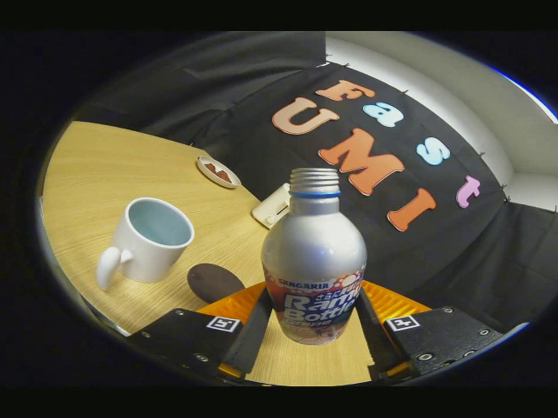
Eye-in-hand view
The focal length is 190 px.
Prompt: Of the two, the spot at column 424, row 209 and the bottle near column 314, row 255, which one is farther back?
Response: the spot at column 424, row 209

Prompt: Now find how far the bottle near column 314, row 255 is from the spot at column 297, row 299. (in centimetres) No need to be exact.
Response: 4 centimetres

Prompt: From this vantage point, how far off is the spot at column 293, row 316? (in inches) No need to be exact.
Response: 4 inches

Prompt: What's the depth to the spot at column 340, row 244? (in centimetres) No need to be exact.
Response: 9 centimetres

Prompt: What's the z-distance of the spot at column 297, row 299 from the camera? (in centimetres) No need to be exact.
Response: 10 centimetres

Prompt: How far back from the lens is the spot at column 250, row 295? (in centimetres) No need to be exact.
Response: 12 centimetres

